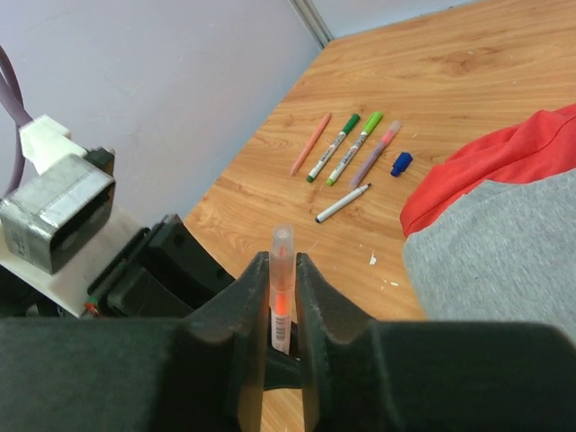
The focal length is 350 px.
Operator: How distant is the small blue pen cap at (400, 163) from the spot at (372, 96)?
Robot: 20.7 centimeters
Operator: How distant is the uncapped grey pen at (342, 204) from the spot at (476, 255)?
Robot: 20.5 centimeters
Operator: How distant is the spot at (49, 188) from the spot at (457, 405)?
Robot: 16.3 centimeters
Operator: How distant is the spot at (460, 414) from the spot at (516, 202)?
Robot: 30.9 centimeters
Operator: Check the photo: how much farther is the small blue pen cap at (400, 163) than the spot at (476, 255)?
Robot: 15.7 centimeters
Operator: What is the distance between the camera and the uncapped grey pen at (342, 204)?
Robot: 46.2 centimeters
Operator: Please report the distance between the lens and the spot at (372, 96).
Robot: 59.2 centimeters
